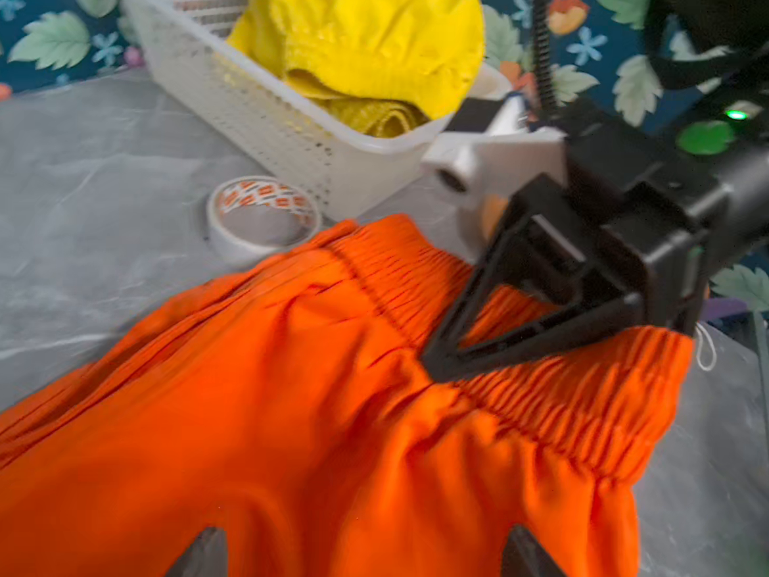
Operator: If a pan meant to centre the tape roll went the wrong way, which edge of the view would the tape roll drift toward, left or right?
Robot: left
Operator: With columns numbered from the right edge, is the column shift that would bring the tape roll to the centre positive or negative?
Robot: negative
